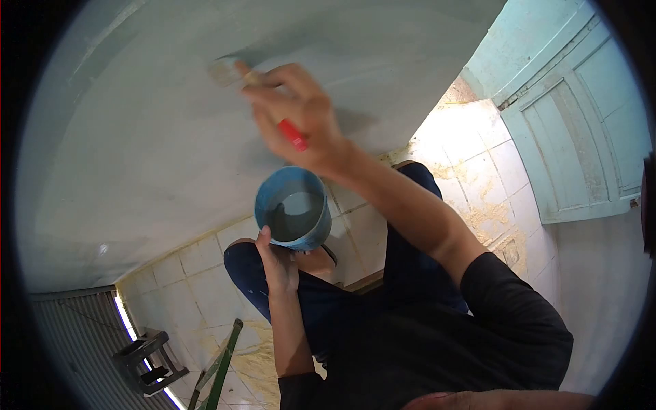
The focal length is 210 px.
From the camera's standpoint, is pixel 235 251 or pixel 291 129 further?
pixel 235 251

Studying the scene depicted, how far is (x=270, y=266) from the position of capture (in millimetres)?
338

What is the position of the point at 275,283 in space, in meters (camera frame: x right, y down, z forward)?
(-0.107, 0.137, 0.342)

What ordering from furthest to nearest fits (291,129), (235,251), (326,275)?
1. (326,275)
2. (235,251)
3. (291,129)

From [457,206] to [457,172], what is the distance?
174mm

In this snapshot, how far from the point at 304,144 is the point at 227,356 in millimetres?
881

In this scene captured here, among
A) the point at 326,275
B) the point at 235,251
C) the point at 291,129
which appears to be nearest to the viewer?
the point at 291,129

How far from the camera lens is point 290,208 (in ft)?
1.53

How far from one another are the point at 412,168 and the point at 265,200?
0.947 ft

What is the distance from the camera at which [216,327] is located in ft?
2.78

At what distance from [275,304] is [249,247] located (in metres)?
0.13

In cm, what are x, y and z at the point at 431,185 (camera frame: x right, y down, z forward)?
(18.1, -3.8, 37.0)

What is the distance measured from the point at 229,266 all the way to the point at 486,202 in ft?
3.72

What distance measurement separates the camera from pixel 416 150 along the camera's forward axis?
94.6 cm

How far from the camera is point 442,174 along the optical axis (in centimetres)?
92.4

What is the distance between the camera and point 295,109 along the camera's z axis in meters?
0.18

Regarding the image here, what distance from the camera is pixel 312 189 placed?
46.5 centimetres

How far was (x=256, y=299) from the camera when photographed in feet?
1.29

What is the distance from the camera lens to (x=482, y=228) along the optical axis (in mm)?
880

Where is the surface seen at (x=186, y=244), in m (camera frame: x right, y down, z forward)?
(-0.780, 0.203, 0.875)

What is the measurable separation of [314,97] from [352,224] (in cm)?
74.4
